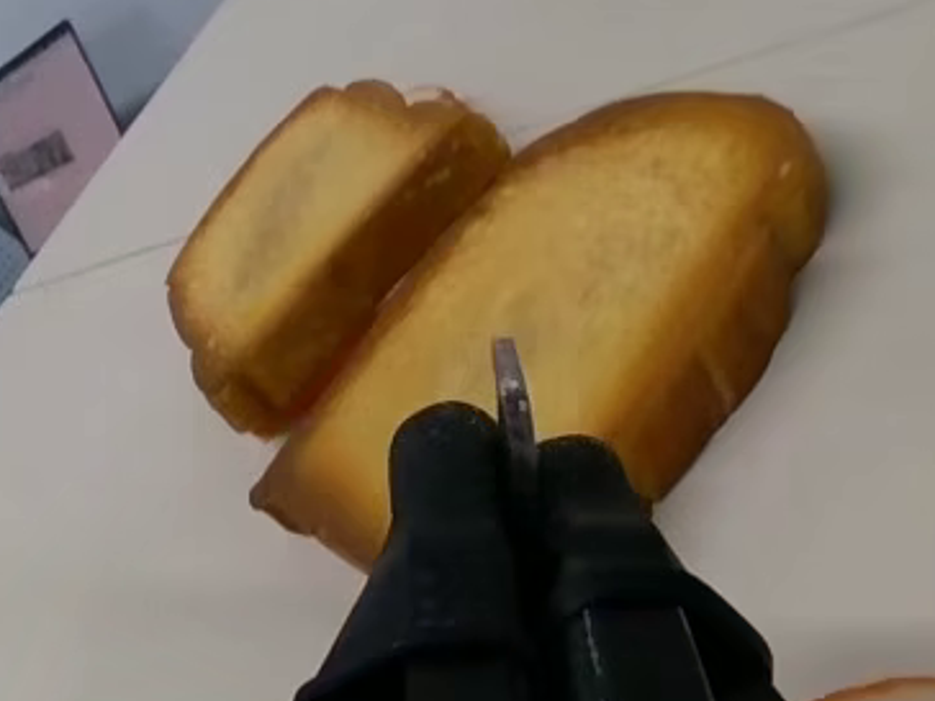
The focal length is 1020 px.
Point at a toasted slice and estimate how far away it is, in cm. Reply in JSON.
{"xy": [278, 281], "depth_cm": 30.2}
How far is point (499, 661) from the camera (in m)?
0.06
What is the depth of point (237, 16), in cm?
70.2
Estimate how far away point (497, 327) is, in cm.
23.5
